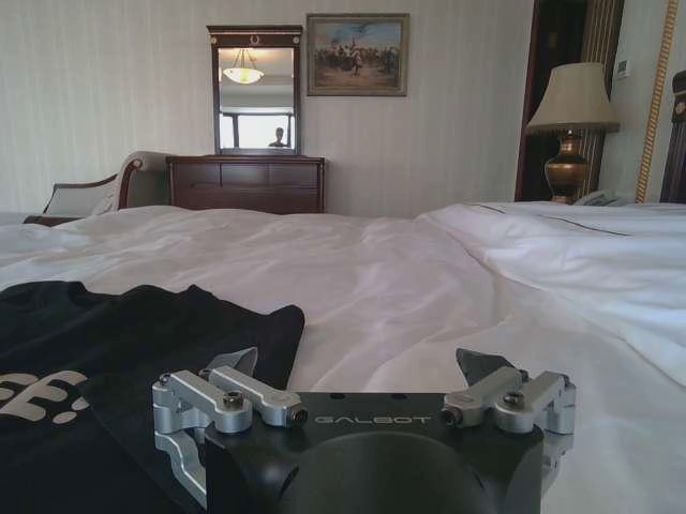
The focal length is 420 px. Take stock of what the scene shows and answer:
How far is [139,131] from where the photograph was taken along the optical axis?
3.453 metres

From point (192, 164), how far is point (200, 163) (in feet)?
0.212

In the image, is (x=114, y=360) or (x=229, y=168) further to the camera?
(x=229, y=168)

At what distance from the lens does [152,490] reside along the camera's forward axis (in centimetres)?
23.3

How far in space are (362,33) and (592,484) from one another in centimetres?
354.9

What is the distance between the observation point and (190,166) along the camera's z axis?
9.956ft

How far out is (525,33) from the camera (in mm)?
3192

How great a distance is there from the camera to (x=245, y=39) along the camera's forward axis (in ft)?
10.602

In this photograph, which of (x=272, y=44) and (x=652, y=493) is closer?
(x=652, y=493)

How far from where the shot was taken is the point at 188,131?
343.6 centimetres

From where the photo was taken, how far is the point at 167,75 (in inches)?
132.05

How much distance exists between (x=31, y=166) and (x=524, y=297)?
13.790ft

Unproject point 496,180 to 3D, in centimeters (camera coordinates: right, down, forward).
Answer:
(129.7, -66.5, 342.7)

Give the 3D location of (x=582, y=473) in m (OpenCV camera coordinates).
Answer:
(0.144, 0.125, 0.245)

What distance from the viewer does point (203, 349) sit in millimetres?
391

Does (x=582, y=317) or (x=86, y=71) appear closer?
(x=582, y=317)

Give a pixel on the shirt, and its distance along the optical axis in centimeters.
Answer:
(130, 322), 42.6 centimeters

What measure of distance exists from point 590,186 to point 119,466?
2581 mm
